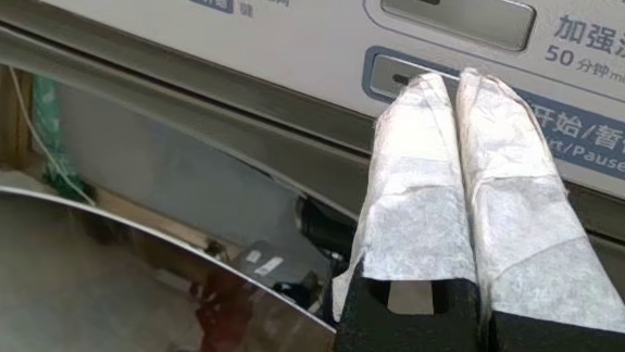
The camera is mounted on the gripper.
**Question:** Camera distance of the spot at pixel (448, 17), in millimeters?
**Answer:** Looks like 128 mm.

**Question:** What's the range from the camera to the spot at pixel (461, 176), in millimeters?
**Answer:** 103 mm.

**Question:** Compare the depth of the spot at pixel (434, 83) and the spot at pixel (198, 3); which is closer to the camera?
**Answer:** The closer one is the spot at pixel (434, 83).

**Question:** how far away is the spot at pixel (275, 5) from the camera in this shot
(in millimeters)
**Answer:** It's roughly 143 mm from the lens.

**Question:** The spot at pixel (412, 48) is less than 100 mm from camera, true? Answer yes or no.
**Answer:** no

